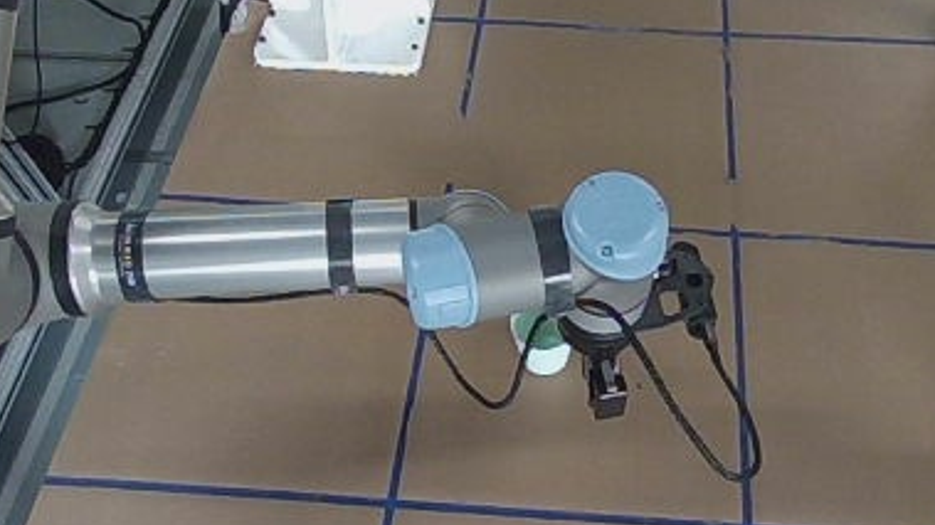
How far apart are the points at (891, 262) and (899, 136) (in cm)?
23.3
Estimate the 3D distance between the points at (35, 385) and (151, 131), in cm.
75.3
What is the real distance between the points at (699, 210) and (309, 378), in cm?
56.1
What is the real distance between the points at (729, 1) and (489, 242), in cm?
100.8
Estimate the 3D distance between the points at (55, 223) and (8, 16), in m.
0.188
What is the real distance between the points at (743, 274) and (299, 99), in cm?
71.2
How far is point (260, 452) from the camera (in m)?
1.058
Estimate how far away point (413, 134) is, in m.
1.344
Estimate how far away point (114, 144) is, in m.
2.294
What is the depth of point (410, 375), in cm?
111.7
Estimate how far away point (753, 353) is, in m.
1.136
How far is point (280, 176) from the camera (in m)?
1.300
